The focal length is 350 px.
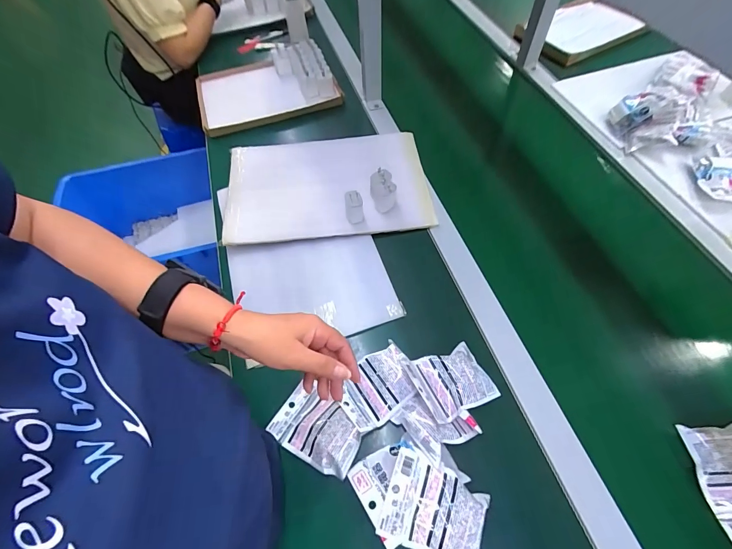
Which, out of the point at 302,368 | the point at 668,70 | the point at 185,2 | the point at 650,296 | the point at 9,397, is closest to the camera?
the point at 9,397

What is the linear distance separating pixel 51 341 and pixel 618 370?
5.311ft

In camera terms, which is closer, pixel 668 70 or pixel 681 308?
pixel 668 70

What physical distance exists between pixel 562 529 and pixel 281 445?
0.426m

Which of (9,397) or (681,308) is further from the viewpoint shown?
(681,308)

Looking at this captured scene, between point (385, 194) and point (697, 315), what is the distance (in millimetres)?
1192

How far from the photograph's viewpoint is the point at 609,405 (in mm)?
1338

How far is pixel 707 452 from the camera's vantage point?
45.3cm

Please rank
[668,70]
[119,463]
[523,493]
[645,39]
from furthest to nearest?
[645,39] → [668,70] → [523,493] → [119,463]

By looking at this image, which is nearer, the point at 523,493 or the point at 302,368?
the point at 302,368

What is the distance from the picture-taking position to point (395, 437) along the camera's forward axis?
0.492 metres

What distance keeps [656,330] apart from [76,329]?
1.569 meters

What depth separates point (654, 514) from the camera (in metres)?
1.226

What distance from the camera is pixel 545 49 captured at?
2.874ft

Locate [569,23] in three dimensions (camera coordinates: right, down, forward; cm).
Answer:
(56.2, -69.2, 95.8)

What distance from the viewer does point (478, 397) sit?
493 millimetres

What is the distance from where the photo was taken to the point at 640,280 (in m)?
1.185

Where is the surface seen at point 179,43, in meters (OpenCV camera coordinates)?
(-0.563, -0.697, 1.049)

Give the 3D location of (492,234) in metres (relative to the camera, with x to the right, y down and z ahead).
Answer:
(0.492, -0.155, 1.346)

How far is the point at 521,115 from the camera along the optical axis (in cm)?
100.3

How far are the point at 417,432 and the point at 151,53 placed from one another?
54.45 inches

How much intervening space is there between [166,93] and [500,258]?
1389 millimetres

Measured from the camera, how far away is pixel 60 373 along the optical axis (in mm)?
183
